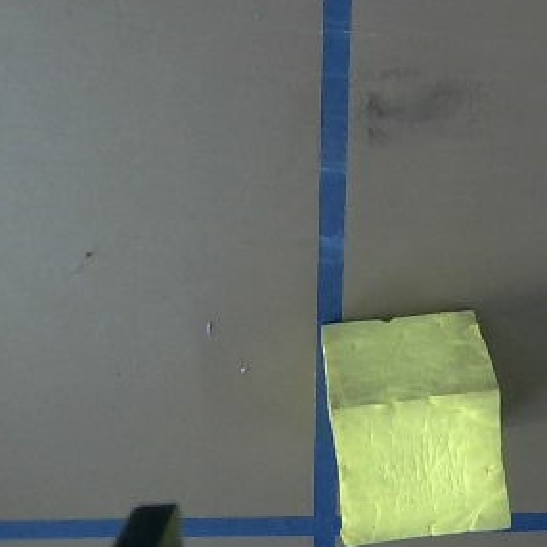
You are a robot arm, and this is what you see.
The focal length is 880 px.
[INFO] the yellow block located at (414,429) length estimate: 3in.
